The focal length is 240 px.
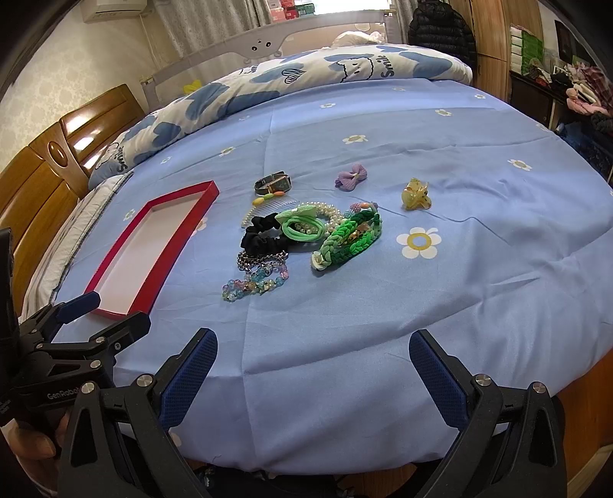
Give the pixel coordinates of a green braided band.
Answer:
[351, 239]

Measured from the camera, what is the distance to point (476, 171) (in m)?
0.285

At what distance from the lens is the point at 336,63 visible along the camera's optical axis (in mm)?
714

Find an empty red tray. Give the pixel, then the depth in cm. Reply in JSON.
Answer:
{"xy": [184, 234], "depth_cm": 32.1}

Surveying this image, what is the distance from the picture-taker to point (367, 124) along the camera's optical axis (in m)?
0.464

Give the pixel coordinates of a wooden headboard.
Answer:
[46,161]

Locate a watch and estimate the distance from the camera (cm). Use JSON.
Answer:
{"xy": [273, 184], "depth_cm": 34.6}

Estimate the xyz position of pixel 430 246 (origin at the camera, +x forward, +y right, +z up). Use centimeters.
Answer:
(21.5, 11.9, 1.7)

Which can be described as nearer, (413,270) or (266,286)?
(413,270)

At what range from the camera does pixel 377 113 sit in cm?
50.5

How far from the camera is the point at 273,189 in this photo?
0.349 meters

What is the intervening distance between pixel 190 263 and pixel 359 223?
0.730 feet

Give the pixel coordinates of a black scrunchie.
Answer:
(263,238)

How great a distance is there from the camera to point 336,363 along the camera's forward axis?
0.552 feet

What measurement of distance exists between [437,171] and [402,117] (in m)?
0.279

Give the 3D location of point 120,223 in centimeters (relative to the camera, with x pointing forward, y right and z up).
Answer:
(47.8, -52.0, 10.9)

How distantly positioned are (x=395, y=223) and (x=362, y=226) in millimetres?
42

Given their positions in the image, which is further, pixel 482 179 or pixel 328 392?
pixel 482 179

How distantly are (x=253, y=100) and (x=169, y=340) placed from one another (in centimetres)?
93.1

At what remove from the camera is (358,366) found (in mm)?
163

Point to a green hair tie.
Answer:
(301, 226)

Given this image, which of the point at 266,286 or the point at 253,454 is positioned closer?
the point at 253,454

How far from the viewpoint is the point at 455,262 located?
19.1 cm
